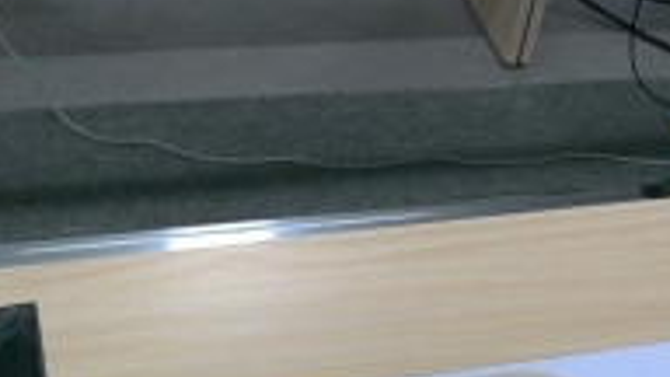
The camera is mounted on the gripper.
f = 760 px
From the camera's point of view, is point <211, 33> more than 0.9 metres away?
Yes
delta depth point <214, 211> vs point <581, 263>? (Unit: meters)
~1.0 metres
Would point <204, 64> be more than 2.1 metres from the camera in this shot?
No
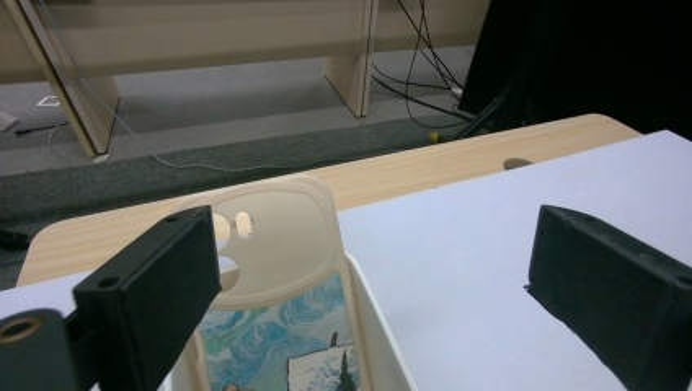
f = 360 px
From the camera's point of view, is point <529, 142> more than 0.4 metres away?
Yes
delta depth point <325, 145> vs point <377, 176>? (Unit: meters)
~1.1 metres
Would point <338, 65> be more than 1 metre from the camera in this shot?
Yes
